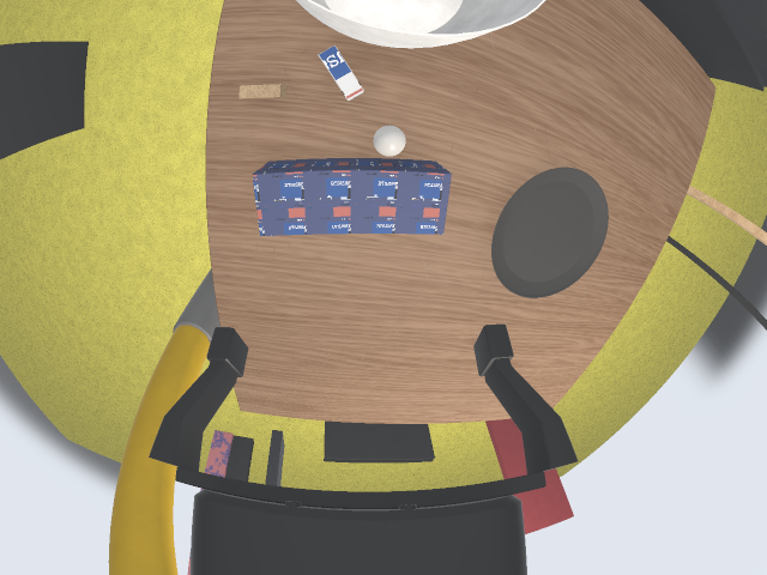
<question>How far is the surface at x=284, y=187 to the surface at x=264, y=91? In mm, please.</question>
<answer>About 121 mm.</answer>
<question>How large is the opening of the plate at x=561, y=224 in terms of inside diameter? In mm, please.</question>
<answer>About 243 mm.</answer>
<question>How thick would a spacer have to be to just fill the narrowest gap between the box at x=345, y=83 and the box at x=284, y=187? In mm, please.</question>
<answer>About 77 mm.</answer>
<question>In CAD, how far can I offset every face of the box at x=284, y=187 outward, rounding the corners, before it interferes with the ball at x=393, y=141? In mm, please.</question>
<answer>About 7 mm.</answer>
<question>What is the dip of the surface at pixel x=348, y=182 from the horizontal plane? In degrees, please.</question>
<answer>About 0 deg.</answer>
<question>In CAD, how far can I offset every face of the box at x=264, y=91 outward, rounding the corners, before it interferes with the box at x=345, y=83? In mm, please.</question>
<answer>About 54 mm.</answer>
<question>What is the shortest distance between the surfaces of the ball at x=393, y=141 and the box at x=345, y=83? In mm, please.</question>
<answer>About 50 mm.</answer>
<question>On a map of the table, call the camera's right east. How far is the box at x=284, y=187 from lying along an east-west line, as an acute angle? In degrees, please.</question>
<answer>About 2 deg.</answer>
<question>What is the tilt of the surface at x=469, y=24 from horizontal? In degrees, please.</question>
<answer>About 74 deg.</answer>
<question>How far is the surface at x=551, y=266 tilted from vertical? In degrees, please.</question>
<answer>About 90 deg.</answer>
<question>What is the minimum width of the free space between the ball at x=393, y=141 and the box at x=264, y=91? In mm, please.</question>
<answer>About 123 mm.</answer>
